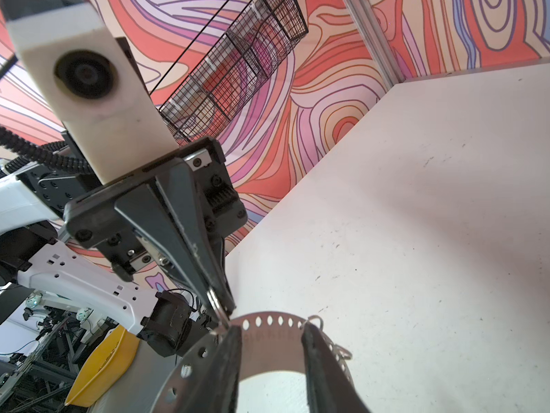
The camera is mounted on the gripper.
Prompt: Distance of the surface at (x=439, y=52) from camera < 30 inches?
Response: yes

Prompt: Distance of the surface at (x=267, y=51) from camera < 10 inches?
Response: no

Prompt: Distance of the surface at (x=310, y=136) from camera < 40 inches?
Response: yes

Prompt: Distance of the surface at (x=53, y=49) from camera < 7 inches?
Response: yes

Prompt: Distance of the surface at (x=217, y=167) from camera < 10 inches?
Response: yes

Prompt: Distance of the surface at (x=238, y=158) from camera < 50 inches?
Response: yes

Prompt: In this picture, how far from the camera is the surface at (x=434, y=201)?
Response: about 13.5 inches

